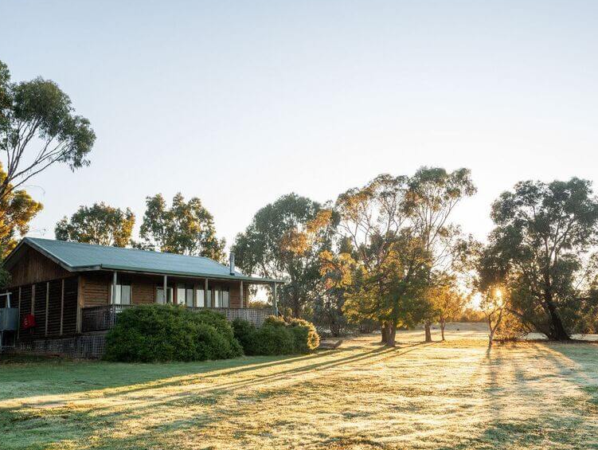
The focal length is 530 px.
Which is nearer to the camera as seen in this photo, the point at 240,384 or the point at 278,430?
the point at 278,430

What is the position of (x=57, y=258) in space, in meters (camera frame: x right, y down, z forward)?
(-11.15, 1.55, 24.55)

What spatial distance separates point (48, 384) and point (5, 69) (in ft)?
74.8

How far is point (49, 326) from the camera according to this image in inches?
1027

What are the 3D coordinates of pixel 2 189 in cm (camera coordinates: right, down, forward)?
(-1697, -205, 3045)

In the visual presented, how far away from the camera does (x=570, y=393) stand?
10653 mm

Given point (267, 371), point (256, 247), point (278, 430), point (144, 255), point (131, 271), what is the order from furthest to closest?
point (256, 247) → point (144, 255) → point (131, 271) → point (267, 371) → point (278, 430)

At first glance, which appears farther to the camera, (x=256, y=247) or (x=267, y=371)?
(x=256, y=247)

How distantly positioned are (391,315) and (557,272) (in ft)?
51.7

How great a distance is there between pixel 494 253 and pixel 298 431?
1421 inches

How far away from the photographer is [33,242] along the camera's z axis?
26834mm

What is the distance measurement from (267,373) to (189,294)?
49.6 ft

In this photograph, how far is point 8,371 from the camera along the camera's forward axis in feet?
52.2

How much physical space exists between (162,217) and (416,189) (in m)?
28.1

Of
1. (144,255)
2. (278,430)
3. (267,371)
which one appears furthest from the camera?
(144,255)

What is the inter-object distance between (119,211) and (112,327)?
119 feet

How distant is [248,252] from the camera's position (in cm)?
5833

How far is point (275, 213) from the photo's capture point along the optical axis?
57.7 metres

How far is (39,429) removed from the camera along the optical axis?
23.3ft

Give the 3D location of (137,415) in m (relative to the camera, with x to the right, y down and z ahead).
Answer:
(-2.48, 2.92, 8.13)

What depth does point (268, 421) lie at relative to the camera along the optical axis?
7760mm

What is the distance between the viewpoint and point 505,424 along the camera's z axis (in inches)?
293
